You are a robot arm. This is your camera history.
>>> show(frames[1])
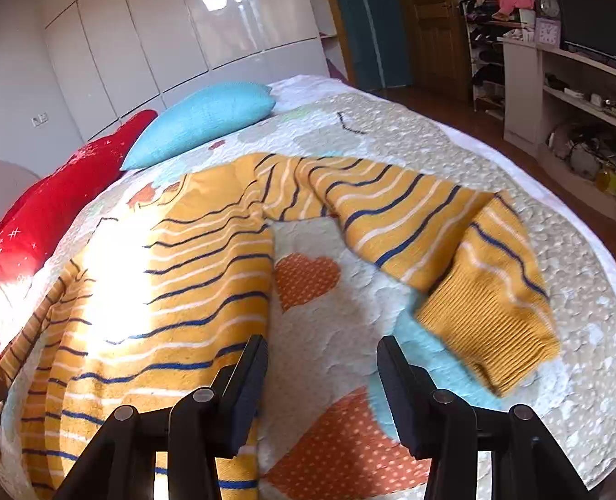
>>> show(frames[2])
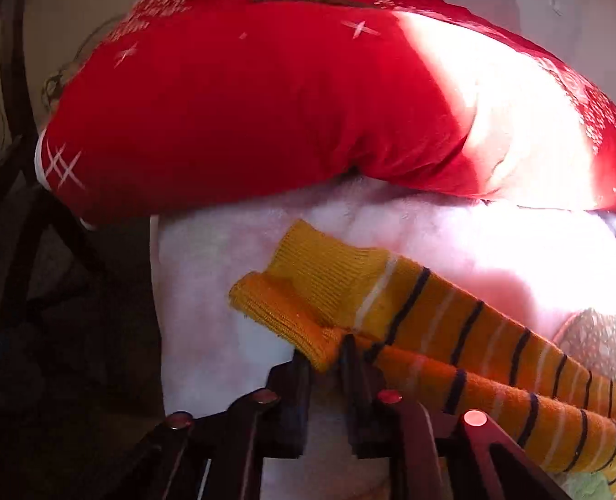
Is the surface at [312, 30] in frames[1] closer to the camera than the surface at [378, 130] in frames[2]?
no
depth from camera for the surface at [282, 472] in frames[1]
roughly 12.3 cm
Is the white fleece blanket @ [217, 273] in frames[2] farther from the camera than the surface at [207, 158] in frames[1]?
no
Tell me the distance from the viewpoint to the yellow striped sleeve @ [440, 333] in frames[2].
roughly 12.7 cm
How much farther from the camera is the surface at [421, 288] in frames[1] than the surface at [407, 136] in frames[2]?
3.5 cm
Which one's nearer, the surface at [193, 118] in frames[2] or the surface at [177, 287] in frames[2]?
the surface at [193, 118] in frames[2]
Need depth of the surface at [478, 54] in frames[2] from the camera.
roughly 13.3 cm
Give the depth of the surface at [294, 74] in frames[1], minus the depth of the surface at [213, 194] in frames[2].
170.1 cm
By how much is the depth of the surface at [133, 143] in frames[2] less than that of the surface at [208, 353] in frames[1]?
7.1 cm
